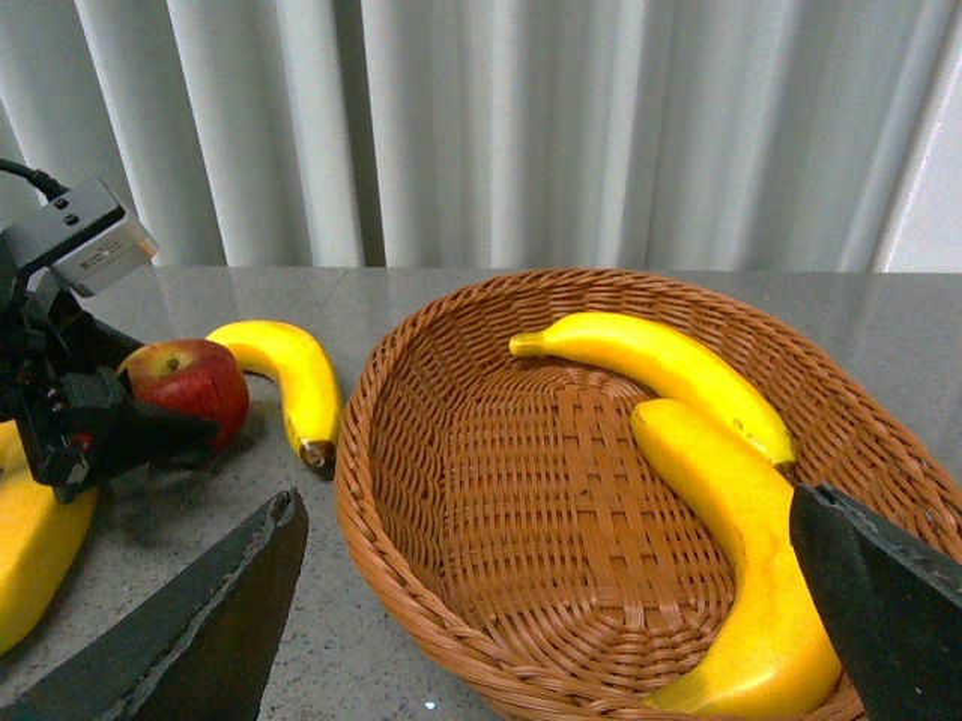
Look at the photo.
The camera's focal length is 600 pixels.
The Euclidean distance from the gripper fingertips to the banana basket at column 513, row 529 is 20 cm.
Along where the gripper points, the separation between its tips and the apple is 21 cm.
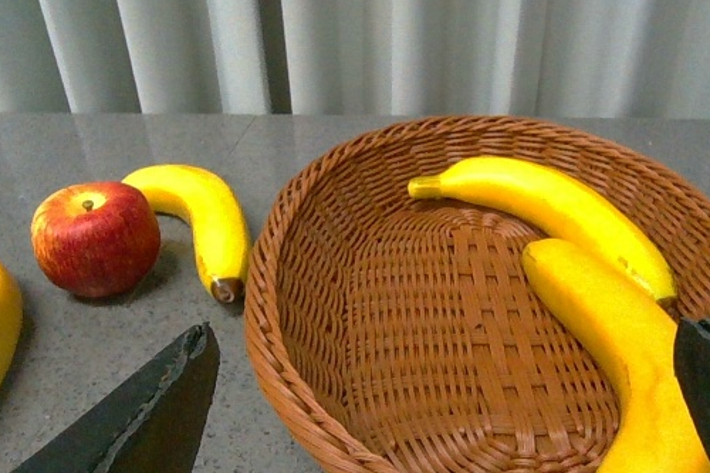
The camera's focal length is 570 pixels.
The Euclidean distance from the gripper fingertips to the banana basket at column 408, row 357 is 20 cm.
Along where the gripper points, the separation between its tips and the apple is 20 cm.
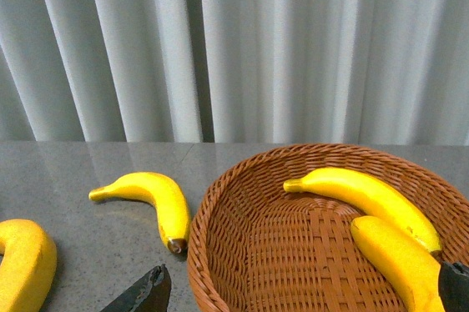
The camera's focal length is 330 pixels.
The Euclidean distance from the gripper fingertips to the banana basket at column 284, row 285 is 20 cm.
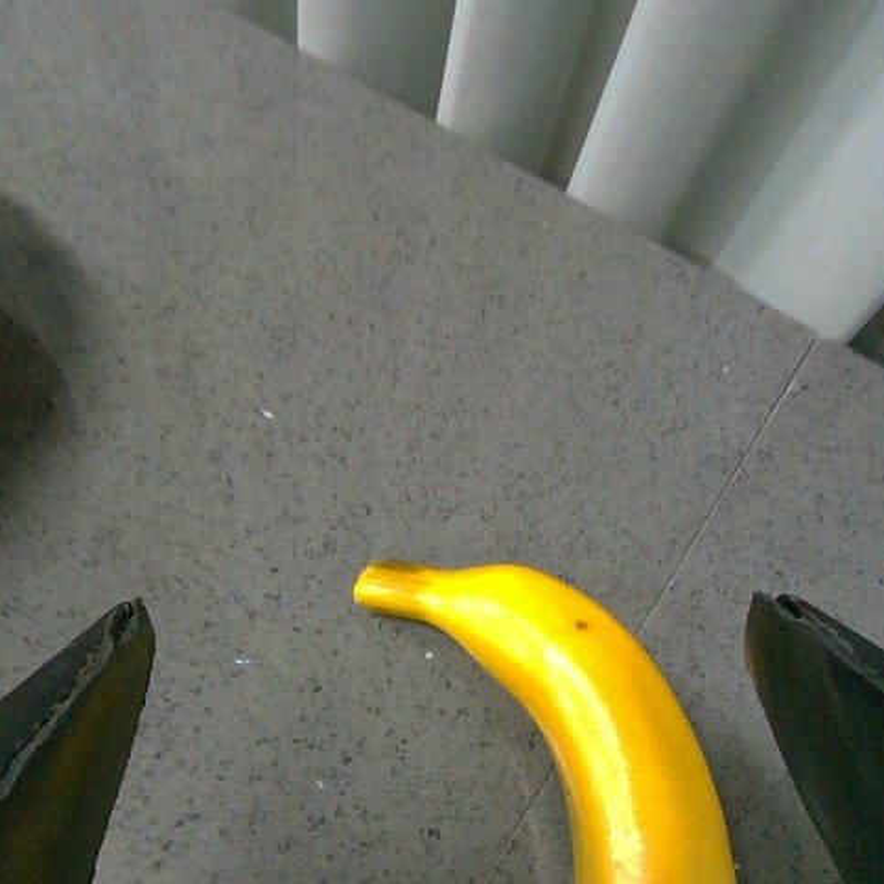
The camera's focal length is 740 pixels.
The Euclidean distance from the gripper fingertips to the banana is 12 cm.
